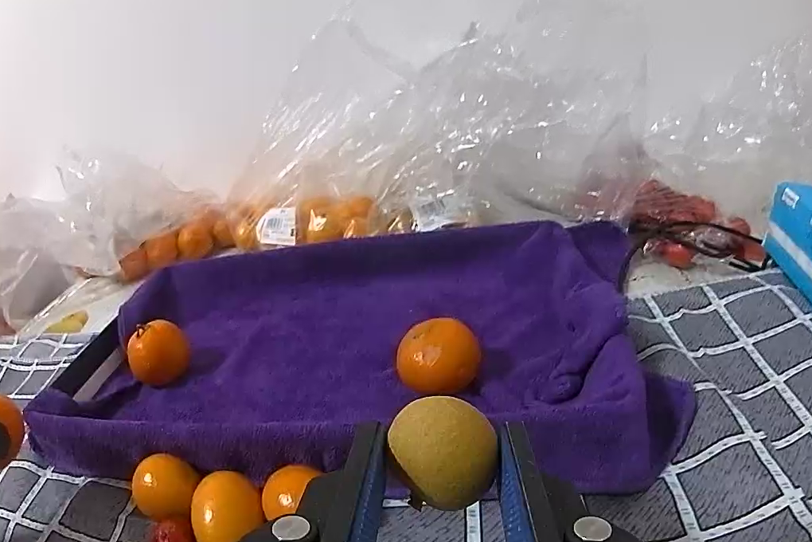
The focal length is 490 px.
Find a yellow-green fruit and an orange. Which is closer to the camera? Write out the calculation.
Yellow-green fruit: pixel (443, 445), depth ≈ 10.8 cm
Orange: pixel (226, 511), depth ≈ 16.7 cm
Compare the depths: 10.8 < 16.7
Closer: yellow-green fruit
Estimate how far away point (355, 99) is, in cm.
43.4
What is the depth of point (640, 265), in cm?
35.2
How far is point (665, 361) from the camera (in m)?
0.24
